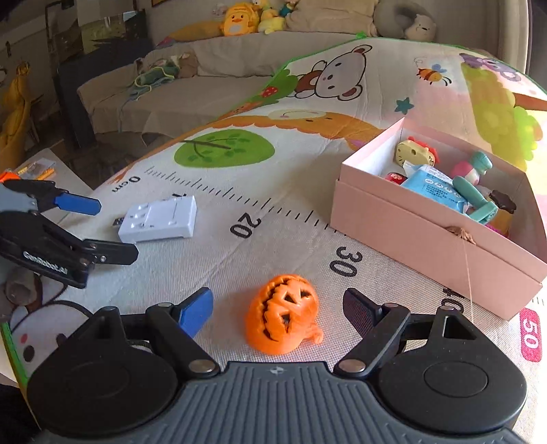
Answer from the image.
(1) What's the z-distance of the mat at pixel (x=273, y=218) from the camera? Measure in m. Roughly is fine.
Solution: about 0.25 metres
(2) At what distance from the camera does the spot at (x=424, y=147) appear? Measure in m. Roughly is fine.
Solution: about 0.28 metres
(3) Next, the distance between the mat at pixel (x=273, y=218) and the pink open box at pixel (x=427, y=232). Measure in m. Roughly is fine.
Solution: about 0.14 metres
(4) Give me the depth of the pink open box at pixel (x=427, y=232). Measure in m. Roughly is fine.
Solution: about 0.17 metres
